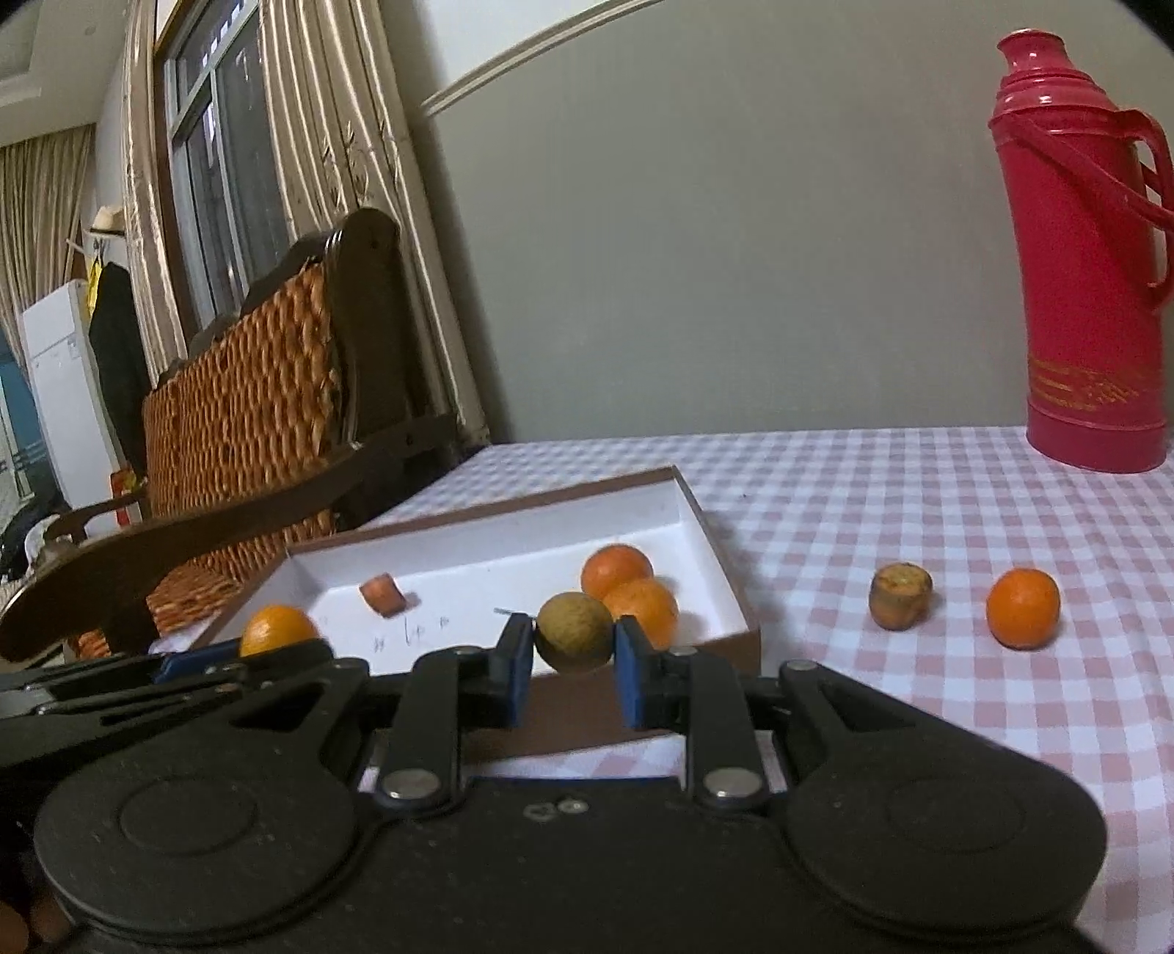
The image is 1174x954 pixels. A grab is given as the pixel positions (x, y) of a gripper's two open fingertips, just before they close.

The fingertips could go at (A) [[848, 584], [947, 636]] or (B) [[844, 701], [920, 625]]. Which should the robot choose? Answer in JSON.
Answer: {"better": "A", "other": "finger_hits_object"}

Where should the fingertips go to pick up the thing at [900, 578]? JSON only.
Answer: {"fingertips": [[847, 604], [949, 608]]}

